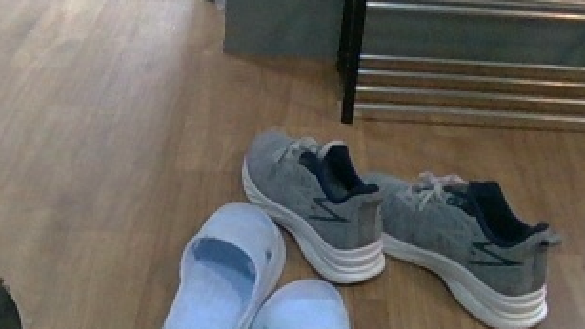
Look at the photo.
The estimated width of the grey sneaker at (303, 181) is 4.1 inches.
